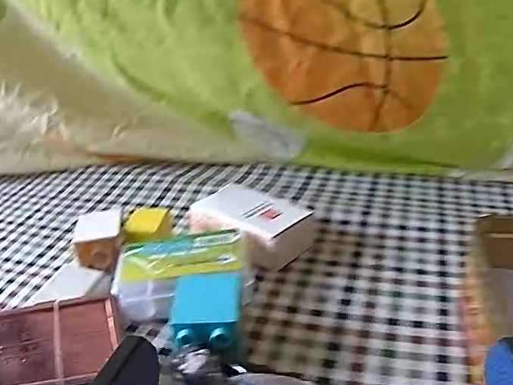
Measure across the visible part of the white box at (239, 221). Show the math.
Real size ≈ 8.4 cm
Edge pixels: (193, 205), (308, 246)
Size in the image = √((308 − 193)² + (246 − 205)²) = 122 px
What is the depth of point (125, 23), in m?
0.33
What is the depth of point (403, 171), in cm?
40.1
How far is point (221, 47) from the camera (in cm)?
33.2
